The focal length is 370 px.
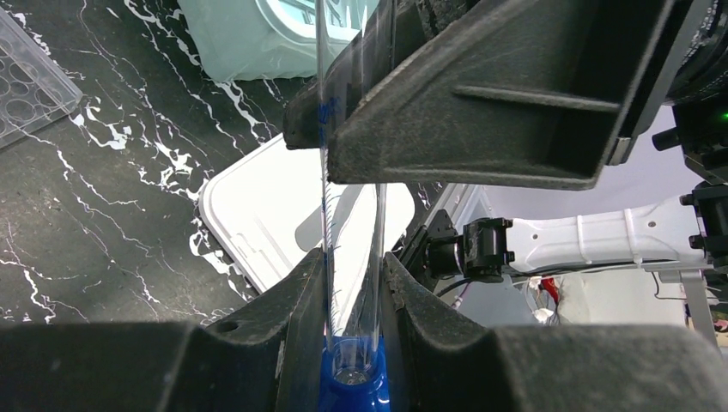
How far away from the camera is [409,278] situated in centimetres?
10.7

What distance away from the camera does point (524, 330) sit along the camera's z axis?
0.033 meters

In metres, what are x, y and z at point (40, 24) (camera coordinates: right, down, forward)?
(-0.244, -0.143, 0.282)

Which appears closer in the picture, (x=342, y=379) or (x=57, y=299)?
(x=342, y=379)

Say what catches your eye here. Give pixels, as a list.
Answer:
- clear graduated cylinder (352,283)

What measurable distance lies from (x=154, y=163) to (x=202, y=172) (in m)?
0.043

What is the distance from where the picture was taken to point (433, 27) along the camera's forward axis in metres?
0.118

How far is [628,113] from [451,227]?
566 millimetres

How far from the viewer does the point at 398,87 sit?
0.277 feet

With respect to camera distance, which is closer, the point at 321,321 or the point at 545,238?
the point at 321,321

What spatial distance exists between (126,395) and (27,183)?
0.317m

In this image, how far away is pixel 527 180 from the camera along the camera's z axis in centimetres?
10.5

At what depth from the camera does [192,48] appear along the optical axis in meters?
0.373

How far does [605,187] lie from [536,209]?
13.7 centimetres

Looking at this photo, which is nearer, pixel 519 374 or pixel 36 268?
pixel 519 374

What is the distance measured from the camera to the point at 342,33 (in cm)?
10.2

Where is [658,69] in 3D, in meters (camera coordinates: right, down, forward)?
(0.087, -0.040, 0.106)

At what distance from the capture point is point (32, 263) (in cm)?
25.4
